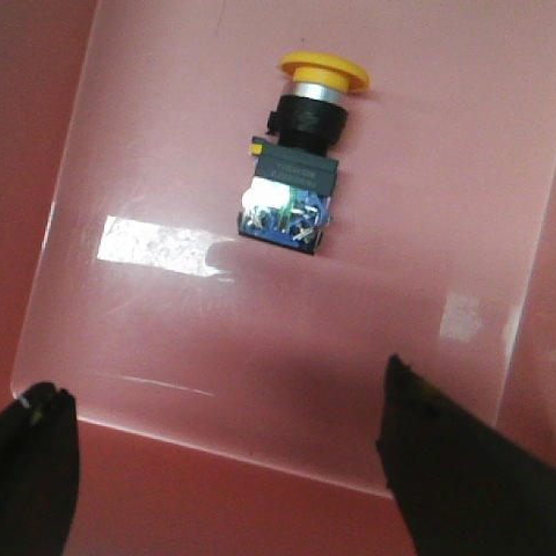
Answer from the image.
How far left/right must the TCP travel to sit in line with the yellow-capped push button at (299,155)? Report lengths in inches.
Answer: Right by 1.2 inches.
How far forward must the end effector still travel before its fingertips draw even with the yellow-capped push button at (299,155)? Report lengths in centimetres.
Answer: Roughly 13.3 centimetres.
